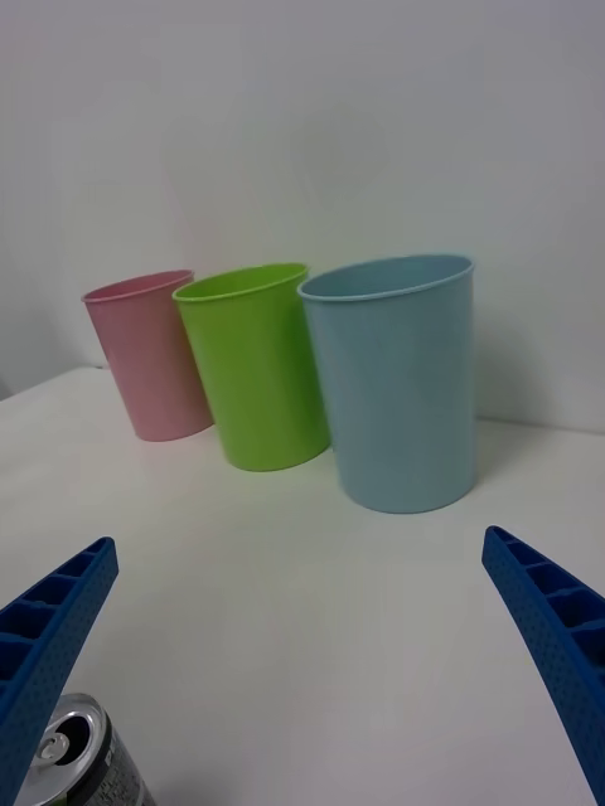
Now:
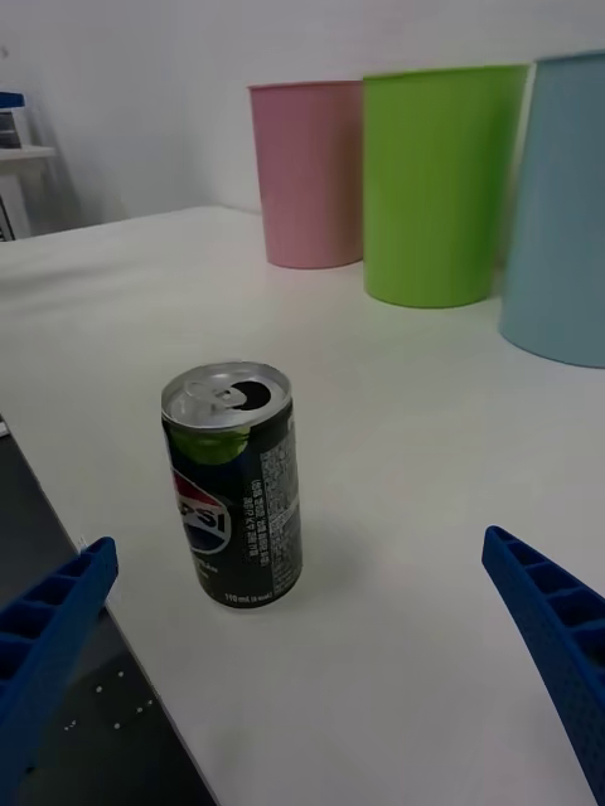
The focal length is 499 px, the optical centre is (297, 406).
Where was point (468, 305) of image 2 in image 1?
[313, 459]
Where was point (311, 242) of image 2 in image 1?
[169, 416]
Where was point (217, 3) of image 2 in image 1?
[48, 202]
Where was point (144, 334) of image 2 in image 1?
[14, 564]
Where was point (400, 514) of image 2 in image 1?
[251, 746]
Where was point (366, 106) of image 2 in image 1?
[182, 319]
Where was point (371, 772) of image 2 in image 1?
out of view
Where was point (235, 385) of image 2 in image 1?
[58, 729]
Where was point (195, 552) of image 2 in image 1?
out of view
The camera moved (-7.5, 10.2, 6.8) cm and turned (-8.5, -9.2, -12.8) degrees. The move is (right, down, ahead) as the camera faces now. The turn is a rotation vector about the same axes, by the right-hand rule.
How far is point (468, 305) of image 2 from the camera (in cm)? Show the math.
Match in image 1: (313, 459)
Lens distortion: small
Without the rotation = (313, 459) rotated by (8.5, 9.2, 12.8) degrees = (389, 397)
Disparity in y = 397 - 305 = 92 px
Pixels from centre = 397 - 406 = -9 px
Depth = (focal length · move down - pixels from centre · move ahead) / disparity = (499 · 10.2 - (-9) · 6.8) / 92 = (5089.8 - (-61.2)) / 92 = 5151 / 92 = 56.0 cm
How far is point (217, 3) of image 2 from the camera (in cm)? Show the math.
Match in image 1: (48, 202)
Lens distortion: too large to triangulate
Depth by eye ≈ 88.0 cm
